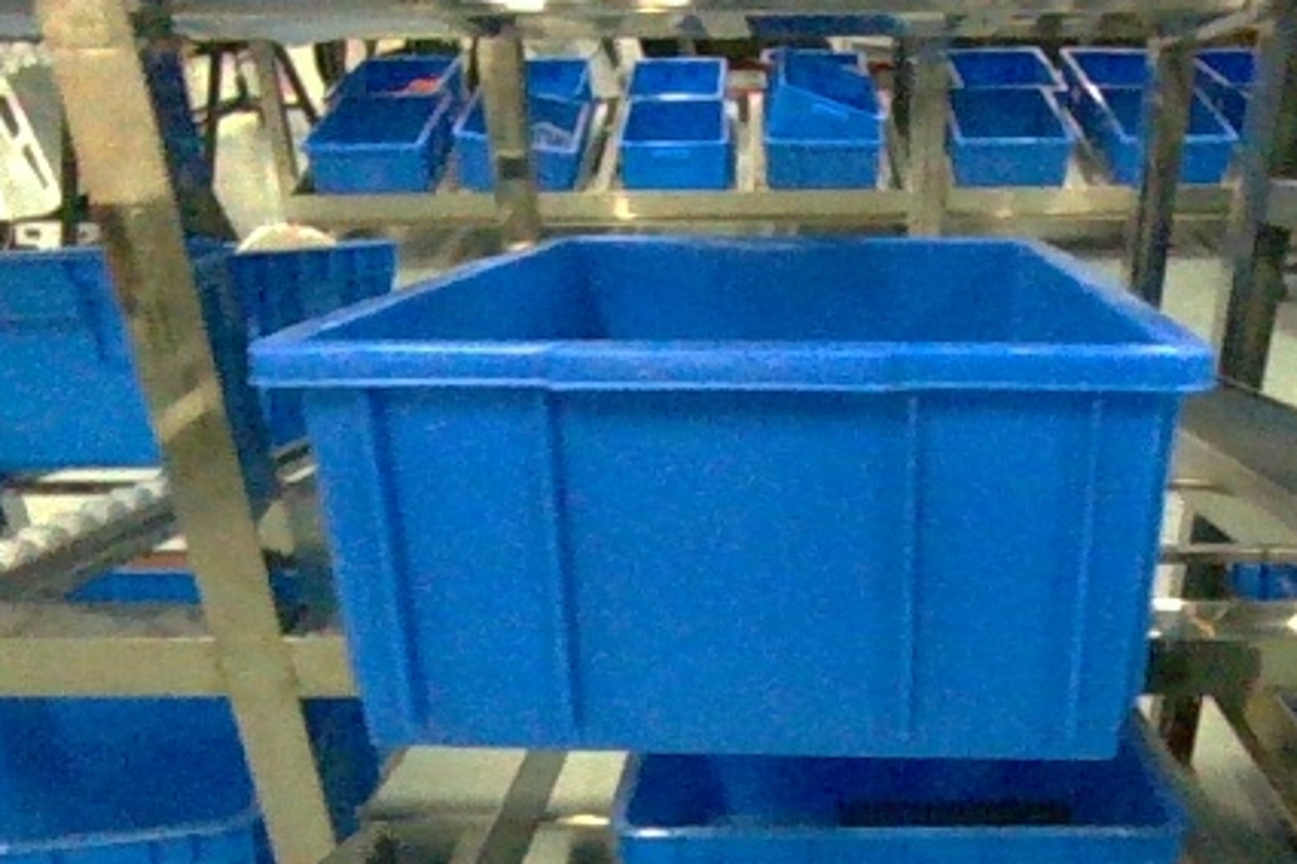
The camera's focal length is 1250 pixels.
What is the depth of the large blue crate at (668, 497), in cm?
46.8
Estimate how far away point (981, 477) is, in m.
0.450
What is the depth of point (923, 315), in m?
0.887
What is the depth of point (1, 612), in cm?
67.9
